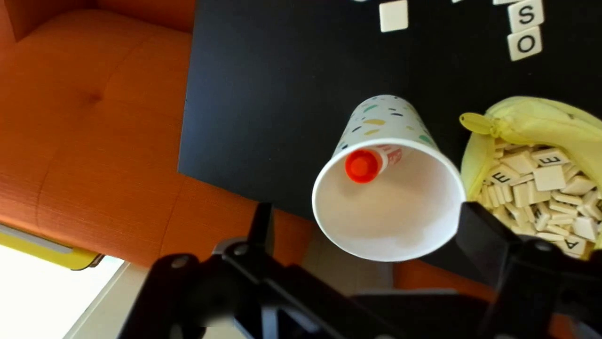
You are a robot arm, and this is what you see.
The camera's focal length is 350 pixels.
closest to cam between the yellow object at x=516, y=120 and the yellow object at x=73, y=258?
yellow object at x=516, y=120
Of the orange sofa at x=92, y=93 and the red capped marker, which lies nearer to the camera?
red capped marker
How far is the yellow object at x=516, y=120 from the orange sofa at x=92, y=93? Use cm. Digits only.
57.7
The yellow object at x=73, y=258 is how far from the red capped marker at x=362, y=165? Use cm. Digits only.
52.2
